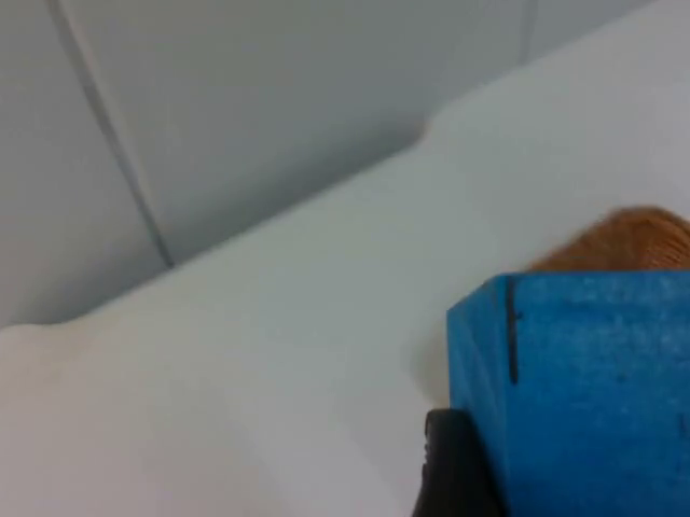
i need the depth for the blue block seen at (582,389)
(Unit: centimetres) Reply in plain English. -> The blue block seen at (582,389) lies at roughly 9.1 cm from the camera.
From the camera's point of view, which is nearer: the spot at pixel (602,361) or the spot at pixel (107,395)? Reply in plain English. -> Comparing how far the spot at pixel (602,361) and the spot at pixel (107,395) are from the camera, the nearer is the spot at pixel (602,361).
Determine whether the spot at pixel (287,221) is located at a distance greater than 100 cm from the camera. -> no
Which is farther from the spot the photo was taken from, the spot at pixel (640,54) or the spot at pixel (467,456)? Reply in plain English. -> Out of the spot at pixel (640,54) and the spot at pixel (467,456), the one further from the camera is the spot at pixel (640,54).
